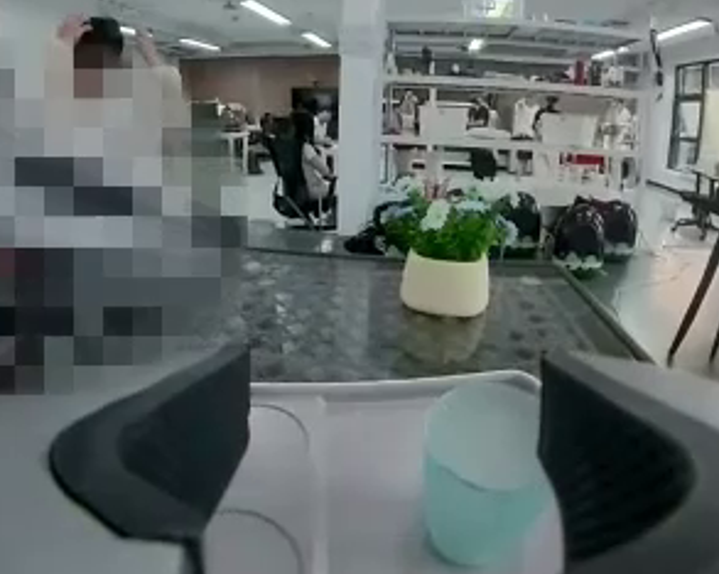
> What's the distance from my viewpoint to the flowerpot at <450, 280>? Report lengths in feet.
1.6 feet
> What's the distance from my viewpoint to the point at <376, 131>? Report lengths in feet.
7.6 feet
> What's the distance from my viewpoint to the point at <572, 317>? Report lengths in feet.
1.6 feet
> What's the distance from my viewpoint to the point at <388, 445>? Report lengths in feet.
1.0 feet
> What's the distance from my viewpoint to the point at <668, 20>? Report lengths in feet.
9.9 feet
> What's the distance from my viewpoint to the point at <536, 300>? Report lengths in feet.
1.8 feet
